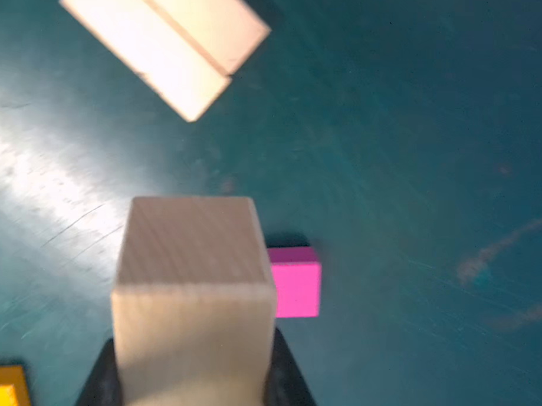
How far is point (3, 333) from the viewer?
213 millimetres

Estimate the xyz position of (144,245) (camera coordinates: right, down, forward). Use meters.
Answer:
(-0.025, 0.008, 0.079)

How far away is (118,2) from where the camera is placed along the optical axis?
144mm

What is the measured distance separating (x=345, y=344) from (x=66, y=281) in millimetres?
158

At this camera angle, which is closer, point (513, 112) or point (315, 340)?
point (513, 112)

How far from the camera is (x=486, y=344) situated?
26.9cm

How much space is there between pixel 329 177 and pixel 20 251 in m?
0.165

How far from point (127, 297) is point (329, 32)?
0.492 ft

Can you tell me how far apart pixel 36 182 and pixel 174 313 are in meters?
0.149

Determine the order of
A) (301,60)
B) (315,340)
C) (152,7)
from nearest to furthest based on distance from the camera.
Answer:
(152,7) → (301,60) → (315,340)

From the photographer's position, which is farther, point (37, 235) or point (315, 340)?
point (315, 340)

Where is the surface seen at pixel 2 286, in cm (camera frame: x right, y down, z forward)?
(-14.7, 4.4, 20.1)

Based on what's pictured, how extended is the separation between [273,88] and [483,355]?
0.189 meters

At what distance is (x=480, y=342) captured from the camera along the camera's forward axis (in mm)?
268

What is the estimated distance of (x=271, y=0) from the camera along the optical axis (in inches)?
6.68

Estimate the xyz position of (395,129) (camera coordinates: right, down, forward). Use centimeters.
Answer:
(5.7, -3.5, 20.6)

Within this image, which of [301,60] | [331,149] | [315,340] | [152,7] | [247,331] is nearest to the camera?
[247,331]

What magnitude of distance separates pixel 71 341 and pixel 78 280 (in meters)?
0.039

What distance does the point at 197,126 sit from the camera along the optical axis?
18.7cm

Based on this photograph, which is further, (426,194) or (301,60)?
(426,194)

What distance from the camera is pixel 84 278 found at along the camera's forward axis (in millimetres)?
208

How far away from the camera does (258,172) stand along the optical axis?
0.663 ft

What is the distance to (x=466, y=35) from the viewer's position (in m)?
0.194
